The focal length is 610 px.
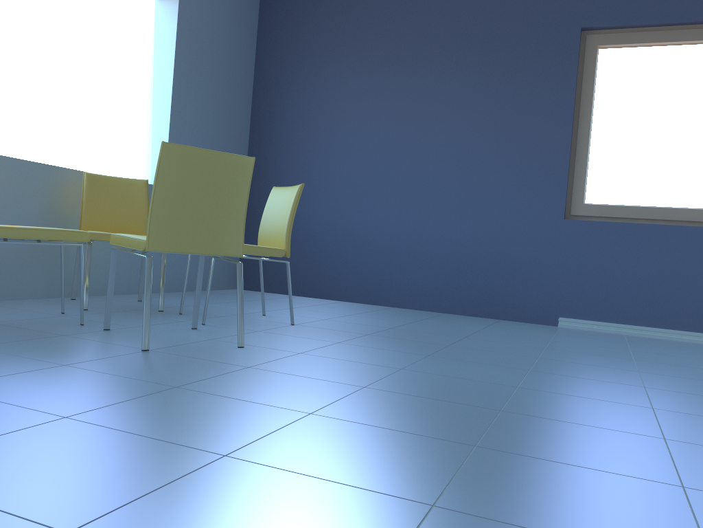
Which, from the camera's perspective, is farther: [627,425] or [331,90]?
[331,90]

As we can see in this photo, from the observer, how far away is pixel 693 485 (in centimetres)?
115

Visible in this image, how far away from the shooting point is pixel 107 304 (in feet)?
7.78

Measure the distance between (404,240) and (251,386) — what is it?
2.91 m

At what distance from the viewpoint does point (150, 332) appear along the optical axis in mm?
2427

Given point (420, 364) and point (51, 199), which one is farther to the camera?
point (51, 199)

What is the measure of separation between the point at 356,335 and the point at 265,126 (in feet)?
8.60

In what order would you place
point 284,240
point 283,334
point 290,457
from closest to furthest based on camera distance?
point 290,457, point 283,334, point 284,240

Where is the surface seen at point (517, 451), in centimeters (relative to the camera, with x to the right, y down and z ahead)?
(35, 39, 127)

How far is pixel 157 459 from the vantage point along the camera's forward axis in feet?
3.47

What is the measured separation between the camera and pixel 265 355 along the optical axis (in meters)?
2.13

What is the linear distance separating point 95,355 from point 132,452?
904 millimetres

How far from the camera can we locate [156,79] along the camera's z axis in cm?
411

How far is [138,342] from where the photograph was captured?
2.19m

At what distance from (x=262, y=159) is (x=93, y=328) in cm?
276

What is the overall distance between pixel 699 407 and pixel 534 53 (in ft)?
9.62

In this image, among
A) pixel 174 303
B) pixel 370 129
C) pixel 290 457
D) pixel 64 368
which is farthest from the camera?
pixel 370 129

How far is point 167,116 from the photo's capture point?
4.07 m

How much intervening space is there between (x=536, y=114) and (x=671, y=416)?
2.82 metres

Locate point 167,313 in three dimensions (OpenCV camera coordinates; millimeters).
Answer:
(-931, 248, 3076)

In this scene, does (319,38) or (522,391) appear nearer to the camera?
(522,391)

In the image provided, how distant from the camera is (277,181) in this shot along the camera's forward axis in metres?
4.86

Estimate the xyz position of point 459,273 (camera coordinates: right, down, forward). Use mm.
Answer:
(763, 70, 4295)
